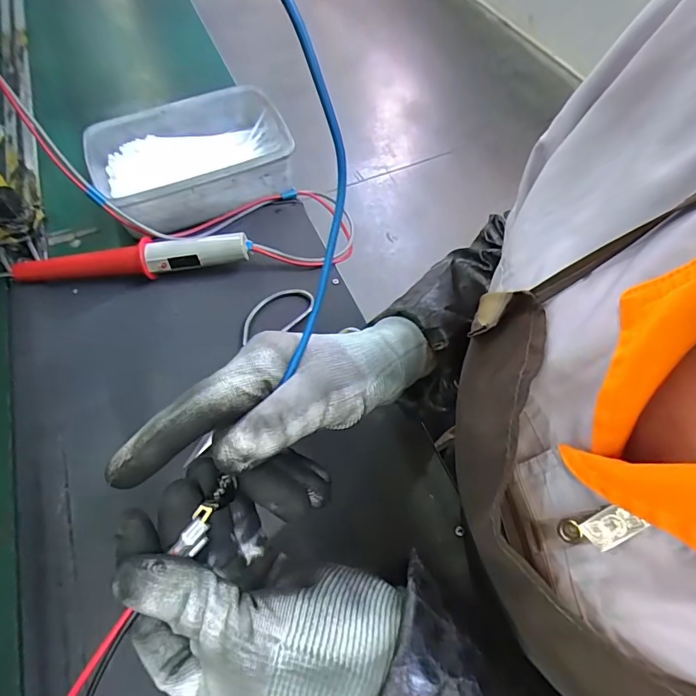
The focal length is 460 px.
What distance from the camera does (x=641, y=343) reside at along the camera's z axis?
170 mm

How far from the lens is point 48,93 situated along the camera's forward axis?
2.580 ft

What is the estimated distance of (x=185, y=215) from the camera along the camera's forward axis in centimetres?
52.6

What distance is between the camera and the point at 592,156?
21.4 centimetres

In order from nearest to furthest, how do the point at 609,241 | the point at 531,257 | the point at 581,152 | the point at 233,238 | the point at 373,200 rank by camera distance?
1. the point at 609,241
2. the point at 581,152
3. the point at 531,257
4. the point at 233,238
5. the point at 373,200

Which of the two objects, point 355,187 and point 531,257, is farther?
point 355,187

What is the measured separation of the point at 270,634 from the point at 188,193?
17.86 inches

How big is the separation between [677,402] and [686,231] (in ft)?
0.208

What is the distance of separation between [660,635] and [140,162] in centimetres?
63.9

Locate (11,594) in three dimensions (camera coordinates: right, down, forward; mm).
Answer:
(-256, 187, 348)

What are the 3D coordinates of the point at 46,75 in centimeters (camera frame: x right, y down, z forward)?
(-53.4, -48.3, 81.0)

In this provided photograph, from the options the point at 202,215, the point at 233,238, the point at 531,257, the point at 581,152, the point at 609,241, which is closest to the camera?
the point at 609,241

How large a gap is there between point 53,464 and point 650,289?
1.483ft

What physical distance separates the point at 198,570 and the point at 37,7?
1.048m

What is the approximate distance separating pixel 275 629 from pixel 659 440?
16.8cm

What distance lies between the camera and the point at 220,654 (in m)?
0.185

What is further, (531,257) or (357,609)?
(531,257)

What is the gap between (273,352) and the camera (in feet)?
0.774

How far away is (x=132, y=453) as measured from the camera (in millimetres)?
211

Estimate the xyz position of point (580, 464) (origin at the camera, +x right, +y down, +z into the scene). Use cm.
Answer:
(9.1, 4.6, 17.8)

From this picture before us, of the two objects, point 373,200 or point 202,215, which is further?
point 373,200

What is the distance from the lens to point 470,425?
0.238 m

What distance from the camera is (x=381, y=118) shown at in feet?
6.441
